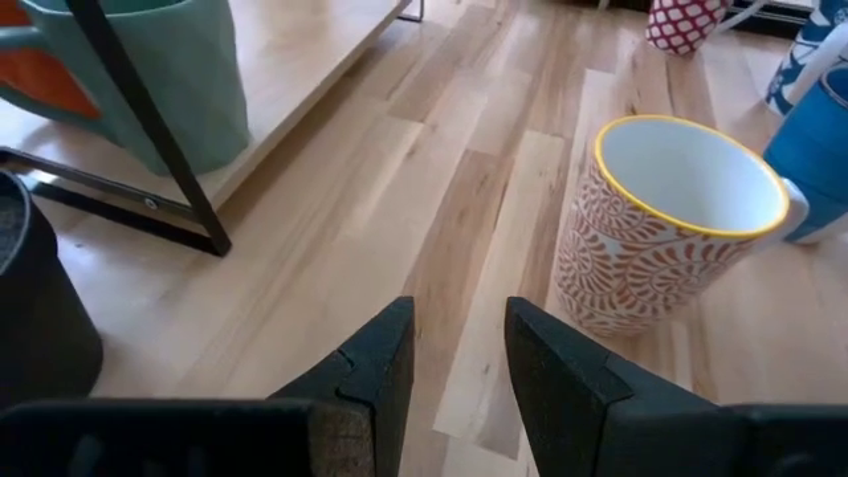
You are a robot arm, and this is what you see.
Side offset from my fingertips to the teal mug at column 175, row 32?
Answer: Close to 13.0 cm left.
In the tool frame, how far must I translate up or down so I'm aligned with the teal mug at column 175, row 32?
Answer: The TCP, moving up or down in the gripper frame to center on the teal mug at column 175, row 32, needs to go 8.0 cm up.
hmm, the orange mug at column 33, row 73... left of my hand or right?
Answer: Left, as far as I can tell.
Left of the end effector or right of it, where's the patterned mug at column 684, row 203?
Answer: right
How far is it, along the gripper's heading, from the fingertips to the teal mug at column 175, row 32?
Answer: That'd be 12.6 cm.
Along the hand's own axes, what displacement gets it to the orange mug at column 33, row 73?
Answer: Shift 22.1 cm left, 6.3 cm up and 14.8 cm forward.
